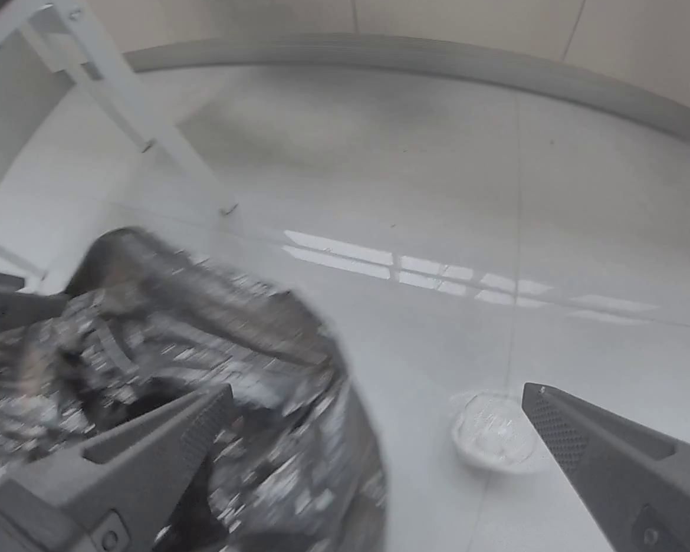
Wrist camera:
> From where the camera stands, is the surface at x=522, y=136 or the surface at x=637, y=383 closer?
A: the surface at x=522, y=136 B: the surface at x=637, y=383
B
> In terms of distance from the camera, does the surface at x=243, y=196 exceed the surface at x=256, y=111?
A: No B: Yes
A
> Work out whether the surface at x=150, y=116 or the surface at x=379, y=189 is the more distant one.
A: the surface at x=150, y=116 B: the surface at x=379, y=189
B
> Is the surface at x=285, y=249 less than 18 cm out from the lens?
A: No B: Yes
A
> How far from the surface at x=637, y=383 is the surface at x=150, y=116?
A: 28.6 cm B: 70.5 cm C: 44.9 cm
B
